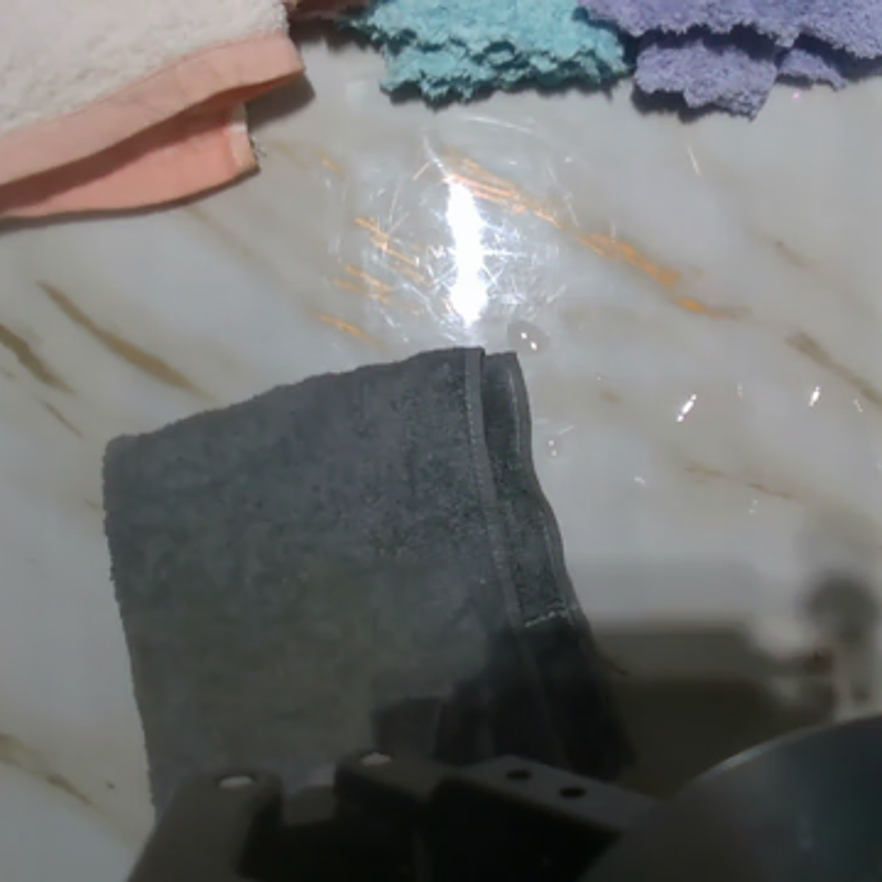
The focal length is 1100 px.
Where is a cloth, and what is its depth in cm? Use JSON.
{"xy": [351, 613], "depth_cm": 39.2}
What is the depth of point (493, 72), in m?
0.420
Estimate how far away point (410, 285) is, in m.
0.428
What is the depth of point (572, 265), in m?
0.428
